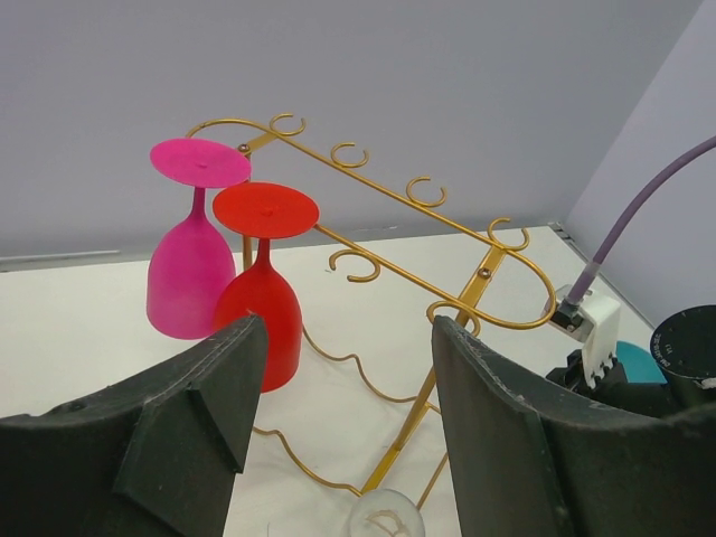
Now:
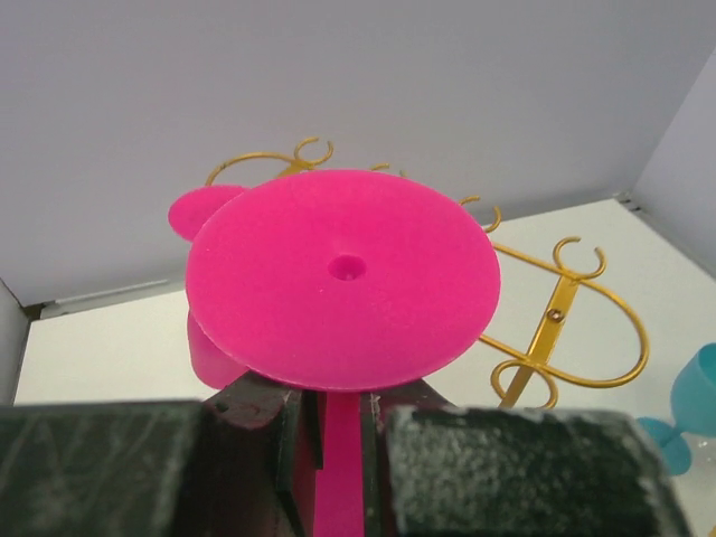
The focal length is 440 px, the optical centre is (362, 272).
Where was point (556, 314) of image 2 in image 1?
[485, 272]
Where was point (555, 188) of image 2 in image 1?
[498, 209]
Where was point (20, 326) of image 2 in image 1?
out of view
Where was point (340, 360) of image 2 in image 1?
moved
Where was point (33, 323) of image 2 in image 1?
out of view
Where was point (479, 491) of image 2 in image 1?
on the gripper
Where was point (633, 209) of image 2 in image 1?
[564, 238]
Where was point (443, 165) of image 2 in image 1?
[399, 172]
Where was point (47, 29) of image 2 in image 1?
out of view
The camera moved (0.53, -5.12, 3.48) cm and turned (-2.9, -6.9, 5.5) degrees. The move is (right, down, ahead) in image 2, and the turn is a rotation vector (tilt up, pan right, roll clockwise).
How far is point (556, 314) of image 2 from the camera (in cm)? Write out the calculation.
Same point in image 1: (485, 272)
Lens distortion: small
Without the rotation = (485, 272) rotated by (2.9, 6.9, -5.5) degrees = (543, 234)
Shift in y = 234 - 314 = -80 px
Pixels from centre = 234 - 272 = -38 px
Depth = (focal length * move down - pixels from centre * move ahead) / shift = (440 * (-5.12) - (-38) * 3.48) / (-80) = (-2252.8 - (-132.24)) / (-80) = -2120.56 / (-80) = 26.5 cm
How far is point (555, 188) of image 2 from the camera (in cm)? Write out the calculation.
Same point in image 1: (498, 209)
Lens distortion: small
Without the rotation = (498, 209) rotated by (2.9, 6.9, -5.5) degrees = (552, 167)
Shift in y = 167 - 188 = -21 px
Pixels from centre = 167 - 272 = -105 px
Depth = (focal length * move down - pixels from centre * move ahead) / shift = (440 * (-5.12) - (-105) * 3.48) / (-21) = (-2252.8 - (-365.4)) / (-21) = -1887.4 / (-21) = 89.9 cm
